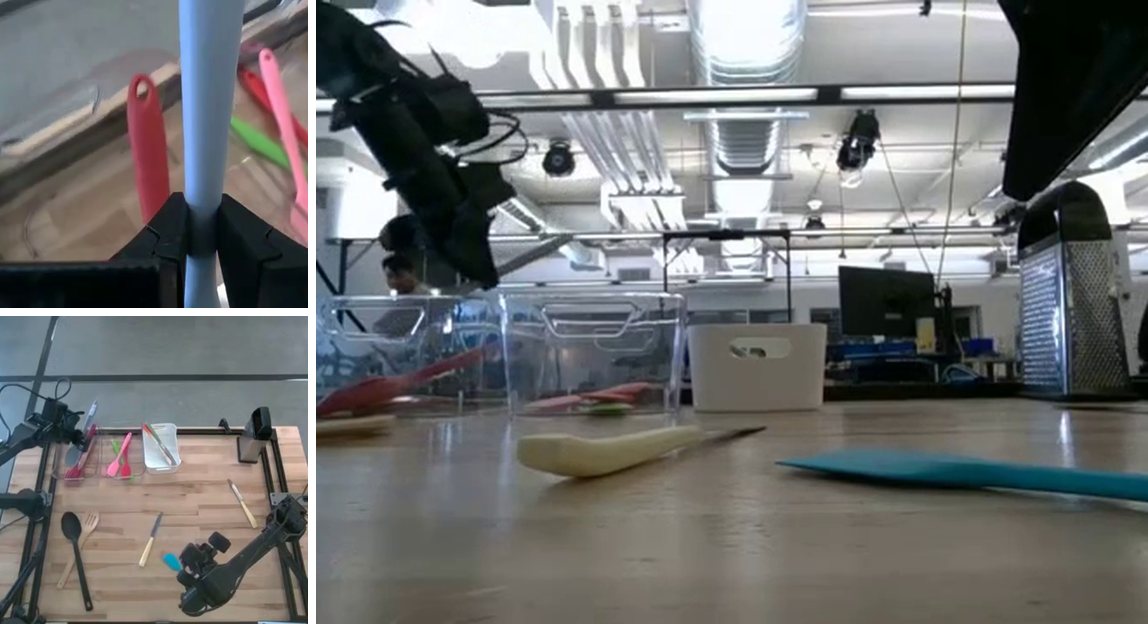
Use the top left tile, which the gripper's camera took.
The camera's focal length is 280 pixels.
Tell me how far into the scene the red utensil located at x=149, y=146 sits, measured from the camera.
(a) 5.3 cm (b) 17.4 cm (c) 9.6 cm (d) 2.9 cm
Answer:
(b) 17.4 cm
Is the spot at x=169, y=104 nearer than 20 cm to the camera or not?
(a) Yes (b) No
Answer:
(b) No
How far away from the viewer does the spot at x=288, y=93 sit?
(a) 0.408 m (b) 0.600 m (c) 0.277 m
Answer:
(c) 0.277 m
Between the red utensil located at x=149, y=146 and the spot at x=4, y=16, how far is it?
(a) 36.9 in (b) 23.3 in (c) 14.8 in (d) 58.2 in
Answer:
(d) 58.2 in
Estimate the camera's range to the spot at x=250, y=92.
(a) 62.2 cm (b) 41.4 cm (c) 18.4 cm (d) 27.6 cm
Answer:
(d) 27.6 cm
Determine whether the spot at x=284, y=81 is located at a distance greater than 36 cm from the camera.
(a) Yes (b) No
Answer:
(b) No
